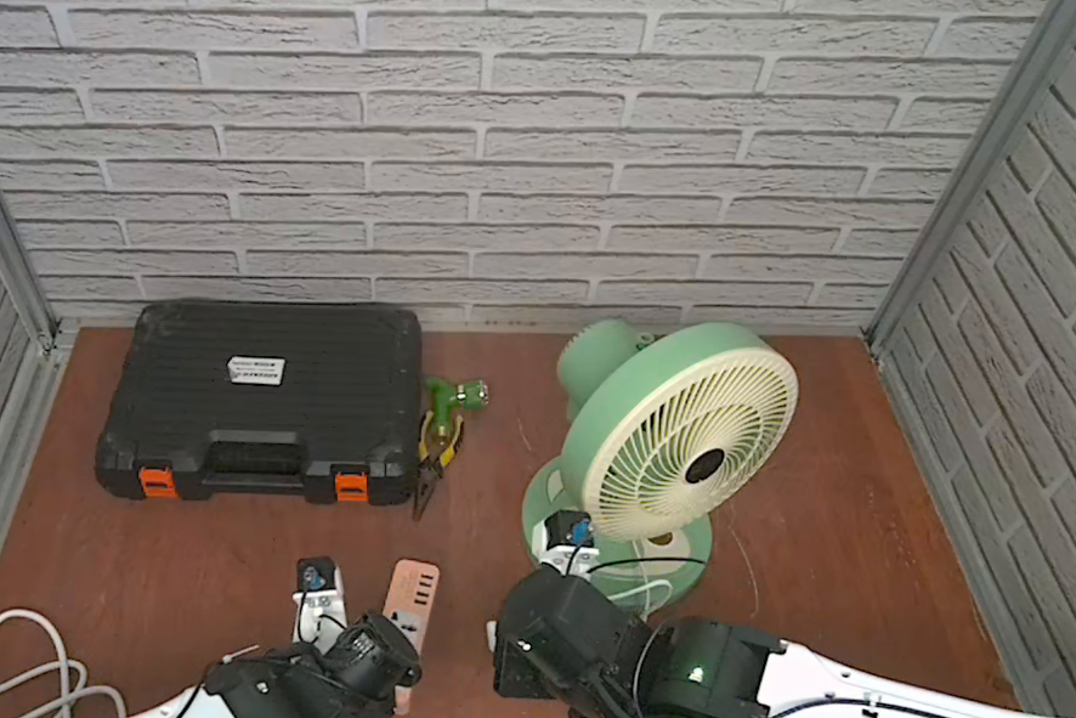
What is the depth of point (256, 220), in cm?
113.1
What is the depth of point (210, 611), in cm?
97.0
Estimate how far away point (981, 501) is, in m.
1.052
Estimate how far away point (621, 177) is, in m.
1.079
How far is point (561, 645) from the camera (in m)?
0.570
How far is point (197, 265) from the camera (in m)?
1.187
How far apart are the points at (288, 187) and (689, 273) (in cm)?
55.0
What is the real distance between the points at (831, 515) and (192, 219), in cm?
87.1
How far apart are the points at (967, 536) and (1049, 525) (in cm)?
14.9
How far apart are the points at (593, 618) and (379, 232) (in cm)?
70.1
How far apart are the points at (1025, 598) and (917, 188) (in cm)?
50.0
